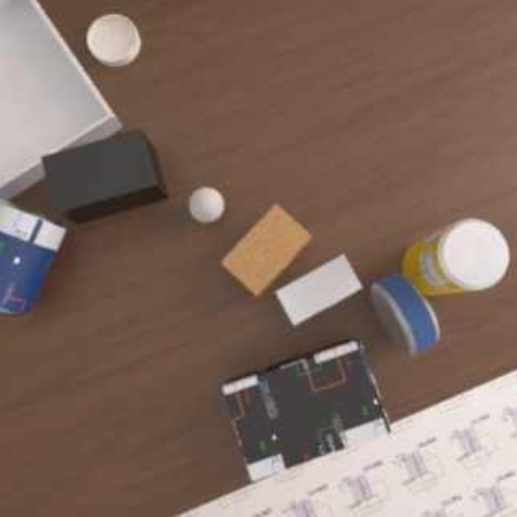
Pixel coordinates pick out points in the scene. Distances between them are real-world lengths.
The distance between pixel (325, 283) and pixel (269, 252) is 8 cm.
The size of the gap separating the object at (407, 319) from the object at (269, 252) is 9 cm.
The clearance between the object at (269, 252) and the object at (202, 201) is 4 cm.
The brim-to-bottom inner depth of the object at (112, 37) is 1 cm.
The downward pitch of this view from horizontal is 82 degrees.
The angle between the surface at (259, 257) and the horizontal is 0 degrees.
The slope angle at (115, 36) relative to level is 0 degrees.
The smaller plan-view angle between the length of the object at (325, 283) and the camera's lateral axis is 29 degrees.
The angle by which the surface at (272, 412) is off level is 0 degrees.
